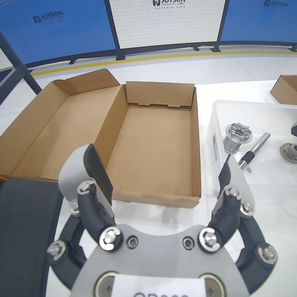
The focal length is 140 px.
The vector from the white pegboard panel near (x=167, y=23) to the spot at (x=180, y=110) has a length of 1633 mm.
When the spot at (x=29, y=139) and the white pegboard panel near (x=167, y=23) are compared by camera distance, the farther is the white pegboard panel near (x=167, y=23).
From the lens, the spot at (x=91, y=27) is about 1372 mm away.
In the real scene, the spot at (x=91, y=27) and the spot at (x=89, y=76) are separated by 1495 mm, point to point.
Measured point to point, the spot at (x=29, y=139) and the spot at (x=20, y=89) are 1751 mm apart.
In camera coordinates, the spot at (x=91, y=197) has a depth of 84 mm.
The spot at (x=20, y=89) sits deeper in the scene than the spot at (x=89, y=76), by 1096 mm.
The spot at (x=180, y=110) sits 412 mm from the camera.
